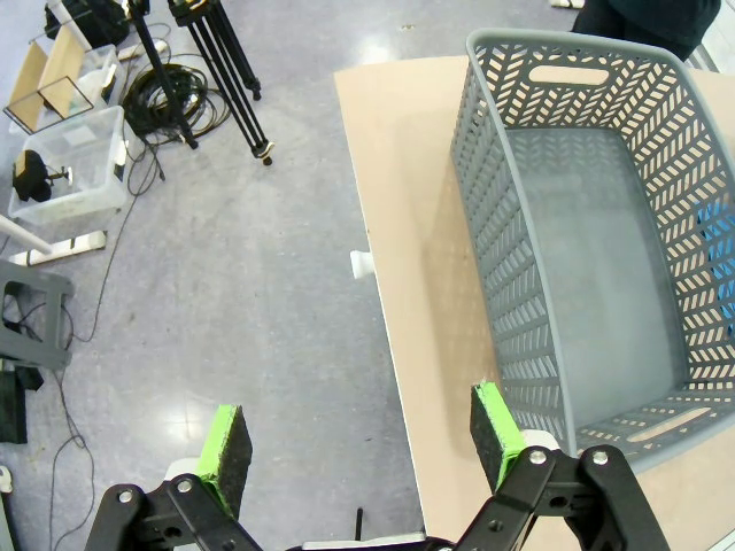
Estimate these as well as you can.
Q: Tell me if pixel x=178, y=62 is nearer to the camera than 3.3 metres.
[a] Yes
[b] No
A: a
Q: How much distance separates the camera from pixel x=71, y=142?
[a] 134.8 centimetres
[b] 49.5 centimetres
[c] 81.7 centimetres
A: a
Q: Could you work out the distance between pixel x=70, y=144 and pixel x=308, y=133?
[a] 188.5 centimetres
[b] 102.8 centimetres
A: b
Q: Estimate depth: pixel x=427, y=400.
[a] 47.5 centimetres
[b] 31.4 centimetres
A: b
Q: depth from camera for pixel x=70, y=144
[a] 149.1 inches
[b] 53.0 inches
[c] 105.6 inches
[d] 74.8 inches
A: b
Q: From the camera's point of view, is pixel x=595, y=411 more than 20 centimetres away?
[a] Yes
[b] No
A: a
